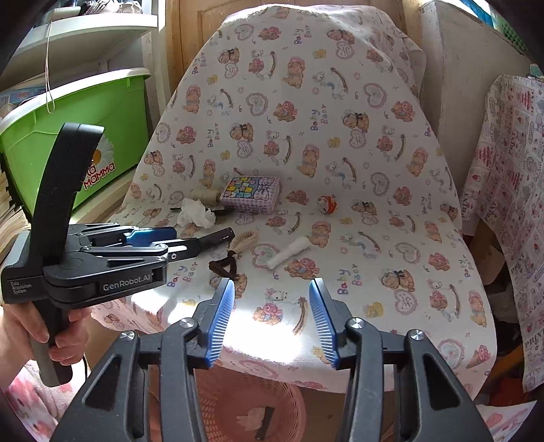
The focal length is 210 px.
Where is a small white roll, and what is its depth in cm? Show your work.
Pixel: (301, 243)
Edge pixels: (266, 265), (308, 239)
Span in pixels = √((308 − 266)² + (265 − 239)²) = 49 px
Actual span ≈ 5.3 cm
Depth = focal length × actual span / span in pixels = 210 × 5.3 / 49 = 22.7 cm
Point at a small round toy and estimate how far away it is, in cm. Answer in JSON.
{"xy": [325, 201], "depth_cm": 26.3}
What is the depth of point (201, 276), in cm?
20.0
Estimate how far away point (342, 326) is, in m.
0.08
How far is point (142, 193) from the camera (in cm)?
35.7
